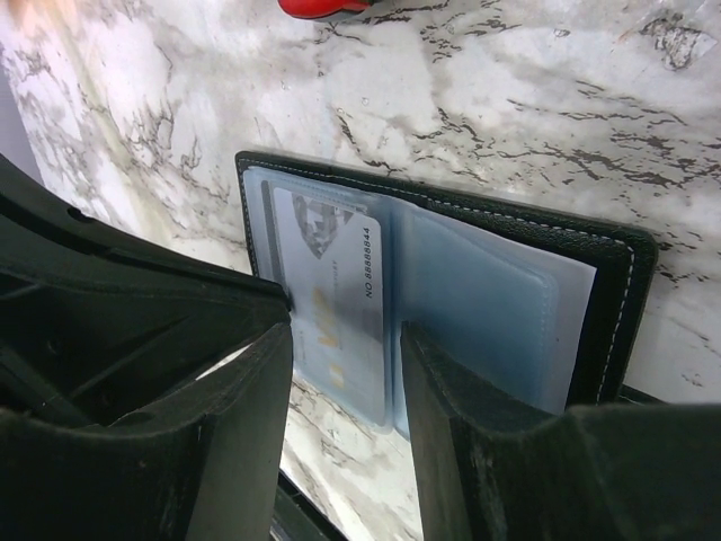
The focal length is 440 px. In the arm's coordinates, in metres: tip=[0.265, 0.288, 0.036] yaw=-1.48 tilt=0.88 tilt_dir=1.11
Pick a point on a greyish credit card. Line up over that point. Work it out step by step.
Greyish credit card: pixel (329, 242)
Spot straight below the gripper: (366, 319)
Error right in the image ~ -0.017 m
Error up in the image ~ 0.025 m
Image right, in the arm's axes = (cos(yaw), sin(yaw)) = (cos(-1.48), sin(-1.48)) = (0.091, -0.996)
Image up, in the arm's axes = (-sin(yaw), cos(yaw)) = (0.996, 0.091)
Move = error right * image right + error up * image up = -0.017 * (0.091, -0.996) + 0.025 * (0.996, 0.091) = (0.023, 0.019) m
Target = tip + move = (0.265, 0.288) + (0.023, 0.019) = (0.288, 0.307) m
Length of the move = sqrt(0.023**2 + 0.019**2) = 0.030 m
Lined up already (within 0.02 m)? 0.030 >= 0.02, so no
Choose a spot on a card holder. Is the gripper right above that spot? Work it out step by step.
Card holder: pixel (507, 343)
Spot straight below the gripper: (366, 319)
Error right in the image ~ 0.050 m
Error up in the image ~ 0.013 m (measured in the arm's xy plane; from this camera angle, the point appears below the landing spot)
Image right, in the arm's axes = (cos(yaw), sin(yaw)) = (cos(-1.48), sin(-1.48)) = (0.091, -0.996)
Image up, in the arm's axes = (-sin(yaw), cos(yaw)) = (0.996, 0.091)
Move = error right * image right + error up * image up = 0.050 * (0.091, -0.996) + 0.013 * (0.996, 0.091) = (0.017, -0.049) m
Target = tip + move = (0.265, 0.288) + (0.017, -0.049) = (0.282, 0.239) m
Length of the move = sqrt(0.017**2 + (-0.049)**2) = 0.052 m
Lined up (within 0.02 m)? 0.052 >= 0.02, so no
